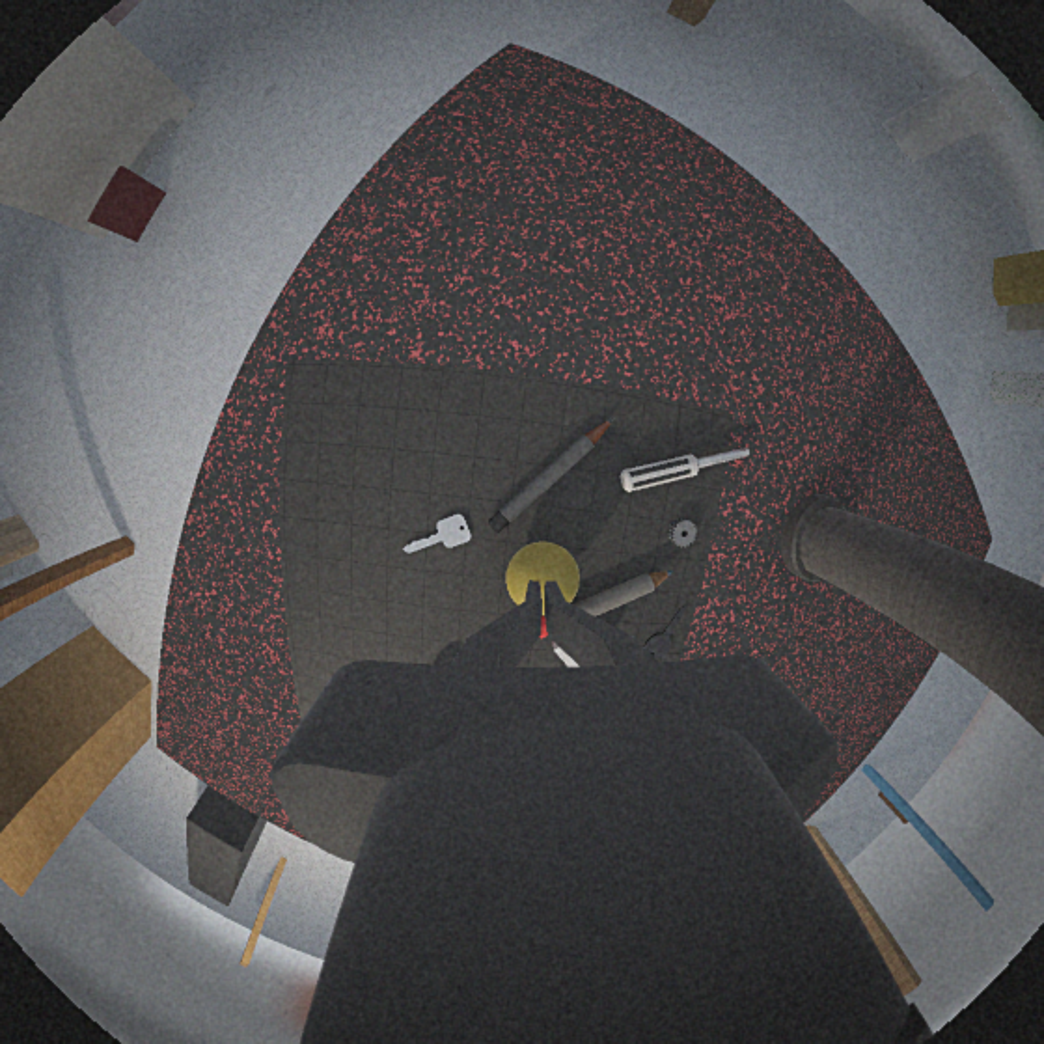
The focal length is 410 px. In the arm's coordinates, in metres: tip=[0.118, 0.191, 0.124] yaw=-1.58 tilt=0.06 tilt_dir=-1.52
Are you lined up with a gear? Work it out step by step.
Gear: at (683, 532)
Spot straight below the gripper: (518, 513)
Error right in the picture ≈ 0.146 m
Error up in the picture ≈ -0.019 m
Picture right, in the arm's axes = (cos(yaw), sin(yaw)) = (cos(-1.58), sin(-1.58)) = (-0.009, -1.000)
Picture up, in the arm's axes = (-sin(yaw), cos(yaw)) = (1.000, -0.009)
Move = error right · picture right + error up · picture up = 0.146 · (-0.009, -1.000) + (-0.019) · (1.000, -0.009) = (-0.020, -0.146) m
Goal = tip + move = (0.118, 0.191) + (-0.020, -0.146) = (0.098, 0.045) m
Distance to move = √((-0.020)² + (-0.146)²) = 0.147 m
Lined up (within 0.02 m)? 0.147 ≥ 0.02, so no
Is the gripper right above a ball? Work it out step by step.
Ball: at (543, 567)
Spot straight below the gripper: (518, 513)
Error right in the picture ≈ 0.015 m
Error up in the picture ≈ -0.031 m
Picture right, in the arm's axes = (cos(yaw), sin(yaw)) = (cos(-1.58), sin(-1.58)) = (-0.009, -1.000)
Picture up, in the arm's axes = (-sin(yaw), cos(yaw)) = (1.000, -0.009)
Move = error right · picture right + error up · picture up = 0.015 · (-0.009, -1.000) + (-0.031) · (1.000, -0.009) = (-0.031, -0.015) m
Goal = tip + move = (0.118, 0.191) + (-0.031, -0.015) = (0.087, 0.176) m
Distance to move = √((-0.031)² + (-0.015)²) = 0.034 m
Lined up (within 0.02 m)? 0.034 ≥ 0.02, so no
